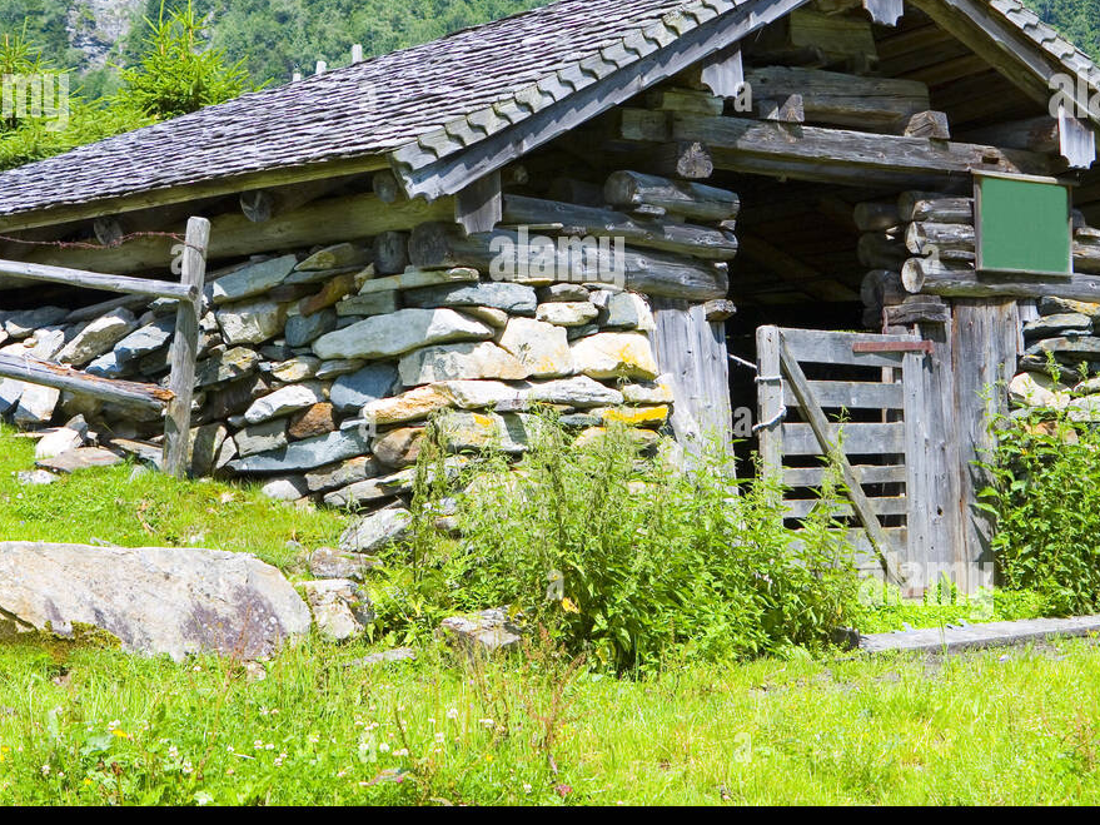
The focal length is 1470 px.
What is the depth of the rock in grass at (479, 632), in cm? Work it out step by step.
Edge pixels: (445, 641), (518, 626)
Real size ~ 35.4 cm
Apparent size = sqrt((518 - 445)**2 + (641 - 626)**2) = 75 px
Distance from the camera = focal length * real size / apparent size = 1470 * 35.4 / 75 = 693.8 cm
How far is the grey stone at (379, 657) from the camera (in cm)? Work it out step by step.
Edge pixels: (352, 662), (413, 652)
Real size ~ 28.6 cm
Apparent size = sqrt((413 - 352)**2 + (662 - 652)**2) = 62 px
Distance from the camera = focal length * real size / apparent size = 1470 * 28.6 / 62 = 678.1 cm
